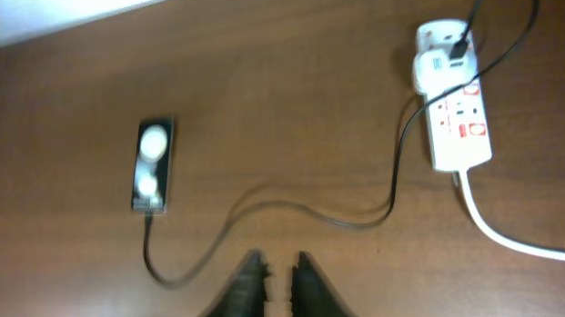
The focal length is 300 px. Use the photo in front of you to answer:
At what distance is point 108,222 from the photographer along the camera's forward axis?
0.520m

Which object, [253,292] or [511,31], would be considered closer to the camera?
[253,292]

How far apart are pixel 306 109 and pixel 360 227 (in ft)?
0.637

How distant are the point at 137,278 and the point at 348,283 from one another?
338mm

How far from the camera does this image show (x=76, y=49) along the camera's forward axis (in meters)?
0.637

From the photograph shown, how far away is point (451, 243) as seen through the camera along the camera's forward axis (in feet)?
1.221

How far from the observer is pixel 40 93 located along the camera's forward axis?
641 millimetres

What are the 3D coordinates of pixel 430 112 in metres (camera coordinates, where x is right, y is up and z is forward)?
(0.195, 0.061, 0.387)

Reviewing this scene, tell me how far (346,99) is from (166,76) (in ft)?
1.113

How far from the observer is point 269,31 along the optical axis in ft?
1.677

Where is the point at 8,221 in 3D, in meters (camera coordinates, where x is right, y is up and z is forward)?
(-0.549, -0.126, 0.586)

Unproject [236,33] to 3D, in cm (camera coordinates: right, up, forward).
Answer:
(-8.4, 22.7, 53.0)

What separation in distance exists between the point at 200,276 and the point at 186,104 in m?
0.291

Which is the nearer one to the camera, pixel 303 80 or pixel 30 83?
pixel 303 80

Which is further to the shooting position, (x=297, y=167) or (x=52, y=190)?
(x=52, y=190)

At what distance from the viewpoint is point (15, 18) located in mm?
633

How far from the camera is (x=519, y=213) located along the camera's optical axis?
35.9 centimetres

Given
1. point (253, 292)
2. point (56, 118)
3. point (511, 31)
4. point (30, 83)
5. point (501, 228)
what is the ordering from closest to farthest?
point (253, 292), point (501, 228), point (511, 31), point (56, 118), point (30, 83)

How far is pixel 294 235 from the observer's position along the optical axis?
0.427 metres

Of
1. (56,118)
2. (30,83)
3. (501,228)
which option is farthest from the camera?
(30,83)

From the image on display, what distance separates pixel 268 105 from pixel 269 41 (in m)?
0.119

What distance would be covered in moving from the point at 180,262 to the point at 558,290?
49.2 cm

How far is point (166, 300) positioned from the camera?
460 millimetres
